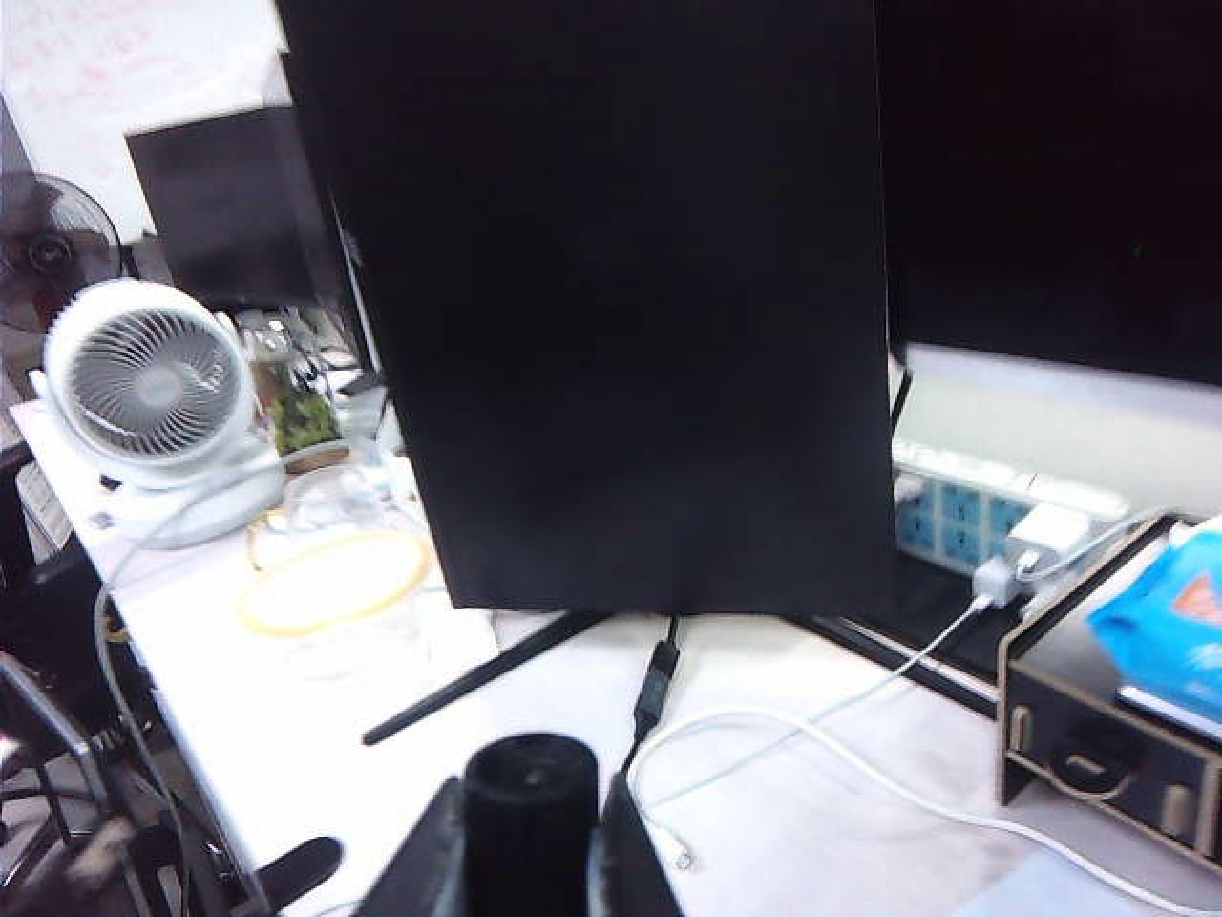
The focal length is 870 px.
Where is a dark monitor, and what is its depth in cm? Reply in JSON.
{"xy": [613, 205], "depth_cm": 53.5}
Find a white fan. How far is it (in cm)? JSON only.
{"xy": [146, 377], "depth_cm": 99.2}
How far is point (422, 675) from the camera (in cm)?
72.6
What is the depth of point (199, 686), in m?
0.767
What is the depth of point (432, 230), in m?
0.574
